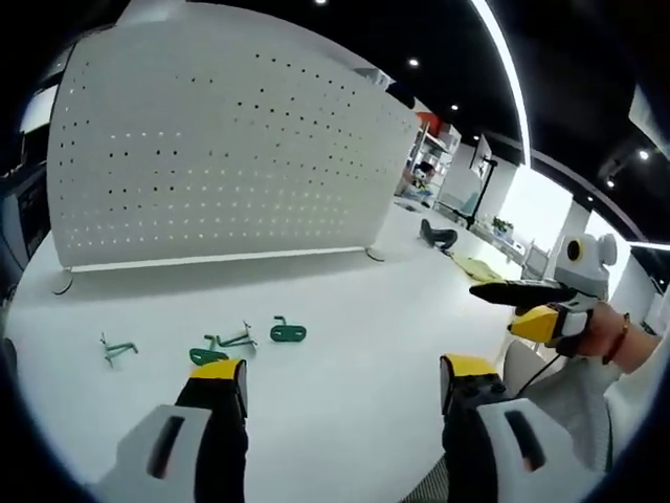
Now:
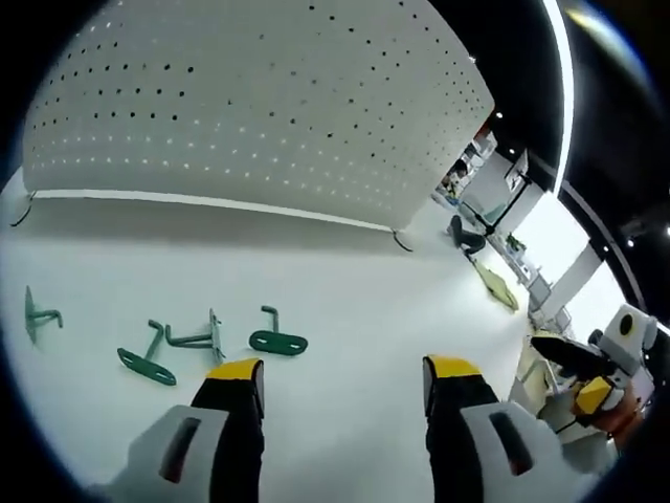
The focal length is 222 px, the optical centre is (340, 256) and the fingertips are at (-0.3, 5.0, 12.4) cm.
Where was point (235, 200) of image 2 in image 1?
[229, 254]
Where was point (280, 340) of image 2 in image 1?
[288, 330]
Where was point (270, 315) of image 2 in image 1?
[281, 321]
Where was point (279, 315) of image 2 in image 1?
[285, 320]
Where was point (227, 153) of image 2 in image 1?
[213, 223]
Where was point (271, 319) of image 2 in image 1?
[282, 322]
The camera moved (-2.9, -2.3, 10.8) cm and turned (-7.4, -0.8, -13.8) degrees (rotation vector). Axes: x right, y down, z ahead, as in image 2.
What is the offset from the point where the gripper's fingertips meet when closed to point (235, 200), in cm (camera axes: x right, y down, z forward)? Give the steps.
Match in image 1: (229, 254)
Lens distortion: too large to triangulate
Estimated depth: about 25.4 cm
Right of the camera: about -13.4 cm
Down from the camera: about -7.1 cm
From the fingertips = (right, down, depth) - fingertips = (-13.4, -7.1, 25.4) - (-0.3, 5.0, 12.4) = (-13.1, -12.1, 13.0) cm
Between the fingers? no
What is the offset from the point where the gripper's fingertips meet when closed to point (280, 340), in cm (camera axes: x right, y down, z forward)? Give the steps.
Match in image 1: (288, 330)
Lens distortion: small
Without the rotation = (288, 330) rotated by (7.4, 0.8, 13.8) degrees = (281, 286)
Disparity in y = 286 - 340 = -54 px
Pixels from centre = 286 - 256 = 30 px
Depth = (focal length * move down - pixels from centre * move ahead) / disparity = (222 * (-2.3) - 30 * 10.8) / (-54) = (-510.6 - 324) / (-54) = -834.6 / (-54) = 15.5 cm
Right of the camera: about -4.6 cm
Down from the camera: about 6.3 cm
From the fingertips = (right, down, depth) - fingertips = (-4.6, 6.3, 15.5) - (-0.3, 5.0, 12.4) = (-4.3, 1.3, 3.1) cm
Between the fingers? no
